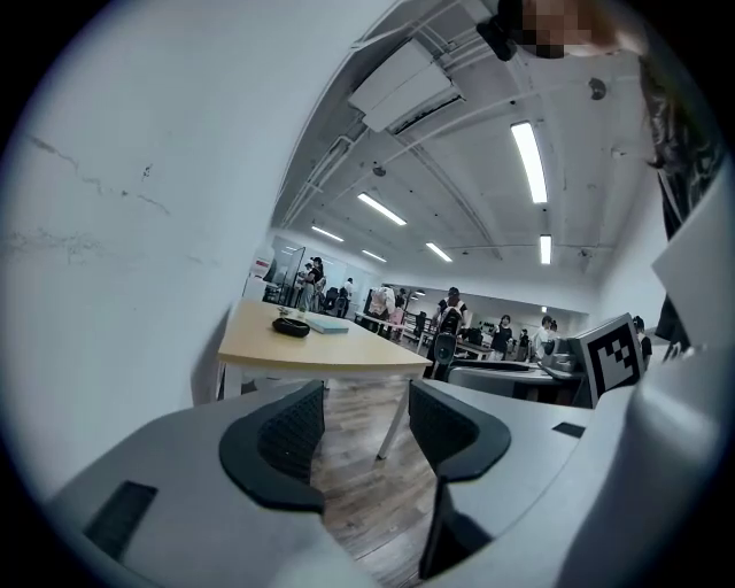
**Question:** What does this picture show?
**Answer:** A fisheye view past a gripper's dark-padded fingers shows a light wooden-topped table holding a black rounded object and a flat light-blue item, with several people in a large room behind it.

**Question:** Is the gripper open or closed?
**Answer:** It is open.

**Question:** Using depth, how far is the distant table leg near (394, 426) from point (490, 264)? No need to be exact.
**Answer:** Estimated: 6.1 metres.

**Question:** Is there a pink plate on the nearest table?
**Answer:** No, there isn't.

